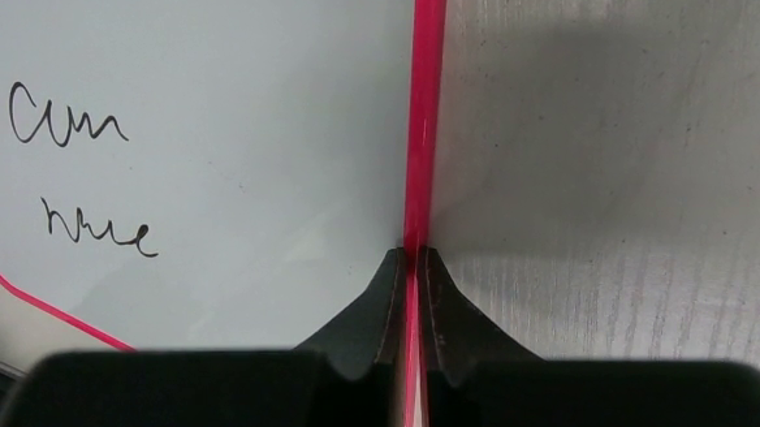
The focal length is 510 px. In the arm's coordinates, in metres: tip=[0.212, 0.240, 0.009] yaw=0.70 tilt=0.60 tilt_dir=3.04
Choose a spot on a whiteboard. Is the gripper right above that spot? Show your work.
Whiteboard: pixel (212, 34)
Where the gripper would land: (419, 256)
Error right in the image ≈ -0.066 m
Error up in the image ≈ 0.061 m
Image right, in the arm's axes = (cos(yaw), sin(yaw)) = (cos(0.70), sin(0.70)) = (0.765, 0.644)
Image up, in the arm's axes = (-sin(yaw), cos(yaw)) = (-0.644, 0.765)
Move = error right × image right + error up × image up = -0.066 × (0.765, 0.644) + 0.061 × (-0.644, 0.765) = (-0.090, 0.004) m
Target = tip + move = (0.212, 0.240) + (-0.090, 0.004) = (0.122, 0.244) m
Length of the move = √((-0.090)² + 0.004²) = 0.090 m
Lined up (within 0.02 m)? 0.090 ≥ 0.02, so no
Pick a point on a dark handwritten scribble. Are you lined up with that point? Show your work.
Dark handwritten scribble: pixel (76, 125)
Where the gripper would land: (419, 256)
Error right in the image ≈ -0.147 m
Error up in the image ≈ 0.022 m
Image right, in the arm's axes = (cos(yaw), sin(yaw)) = (cos(0.70), sin(0.70)) = (0.765, 0.644)
Image up, in the arm's axes = (-sin(yaw), cos(yaw)) = (-0.644, 0.765)
Move = error right × image right + error up × image up = -0.147 × (0.765, 0.644) + 0.022 × (-0.644, 0.765) = (-0.127, -0.078) m
Target = tip + move = (0.212, 0.240) + (-0.127, -0.078) = (0.085, 0.162) m
Length of the move = √((-0.127)² + (-0.078)²) = 0.149 m
Lined up (within 0.02 m)? 0.149 ≥ 0.02, so no
